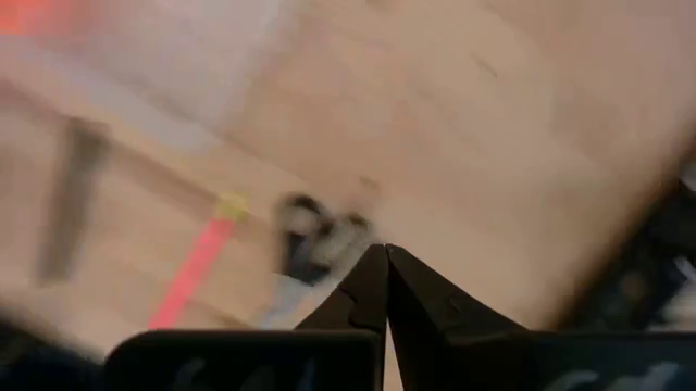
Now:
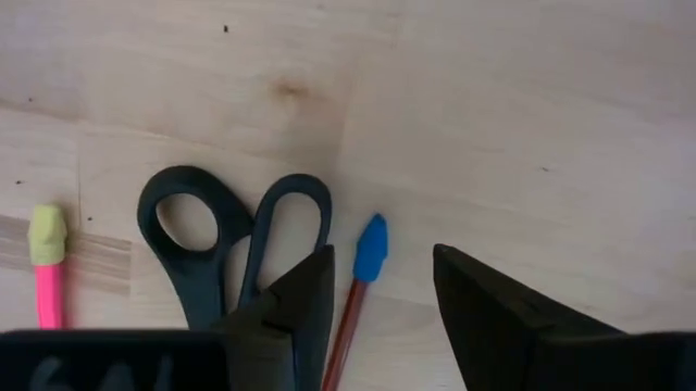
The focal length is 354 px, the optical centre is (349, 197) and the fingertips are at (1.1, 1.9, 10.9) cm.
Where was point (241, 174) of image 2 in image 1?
[331, 204]
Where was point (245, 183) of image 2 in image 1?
[331, 209]
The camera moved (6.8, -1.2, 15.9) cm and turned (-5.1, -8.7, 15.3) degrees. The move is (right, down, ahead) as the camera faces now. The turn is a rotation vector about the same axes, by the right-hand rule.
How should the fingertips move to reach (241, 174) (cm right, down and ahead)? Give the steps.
In image 1: (331, 204)
Lens distortion: small
With the camera's turn undone = (331, 204) rotated by (5.1, 8.7, -15.3) degrees = (383, 170)
Parallax in x = 383 - 241 = 142 px
Pixels from centre = 383 - 349 = 34 px
Depth = (focal length × move right - pixels from centre × move ahead) / parallax = (354 × 6.8 - 34 × 15.9) / 142 = (2407.2 - 540.6) / 142 = 1866.6 / 142 = 13.1 cm
Right of the camera = (x - centre x) × depth / focal length = (241 - 349) × 13.1 / 354 = -4.0 cm
Down from the camera = (y - centre y) × depth / focal length = (174 - 197) × 13.1 / 354 = -0.9 cm
From the fingertips = (right, down, depth) - fingertips = (-4.0, -0.9, 13.1) - (1.1, 1.9, 10.9) = (-5.1, -2.8, 2.2) cm
Between the fingers? no
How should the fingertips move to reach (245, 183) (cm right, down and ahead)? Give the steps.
In image 1: (331, 209)
Lens distortion: small
With the camera's turn undone = (331, 209) rotated by (5.1, 8.7, -15.3) degrees = (384, 175)
Parallax in x = 384 - 245 = 139 px
Pixels from centre = 384 - 349 = 35 px
Depth = (focal length × move right - pixels from centre × move ahead) / parallax = (354 × 6.8 - 35 × 15.9) / 139 = (2407.2 - 556.5) / 139 = 1850.7 / 139 = 13.3 cm
Right of the camera = (x - centre x) × depth / focal length = (245 - 349) × 13.3 / 354 = -3.9 cm
Down from the camera = (y - centre y) × depth / focal length = (183 - 197) × 13.3 / 354 = -0.5 cm
From the fingertips = (right, down, depth) - fingertips = (-3.9, -0.5, 13.3) - (1.1, 1.9, 10.9) = (-5.0, -2.4, 2.4) cm
Between the fingers? no
